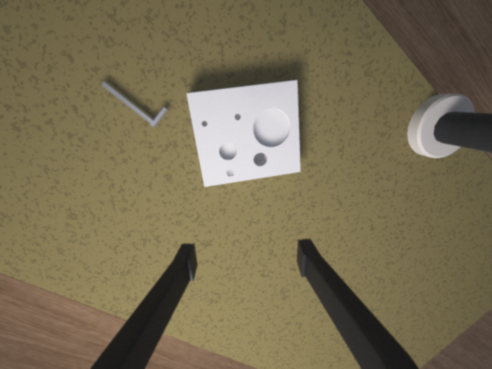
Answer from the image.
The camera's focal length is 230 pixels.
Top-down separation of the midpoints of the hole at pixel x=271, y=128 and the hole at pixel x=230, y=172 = 3 inches
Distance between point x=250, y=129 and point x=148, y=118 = 5 inches
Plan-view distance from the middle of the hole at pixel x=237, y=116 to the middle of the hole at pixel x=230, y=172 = 3 inches
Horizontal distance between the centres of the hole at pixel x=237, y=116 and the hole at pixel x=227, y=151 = 2 inches
